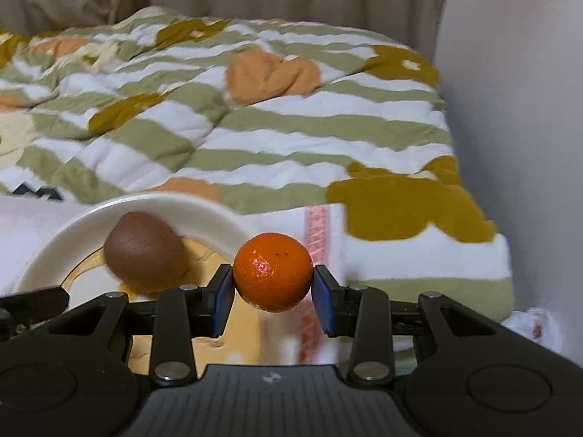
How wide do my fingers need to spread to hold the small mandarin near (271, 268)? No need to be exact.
Somewhere near 3 cm.

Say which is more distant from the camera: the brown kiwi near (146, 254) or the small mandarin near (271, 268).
The brown kiwi, by depth.

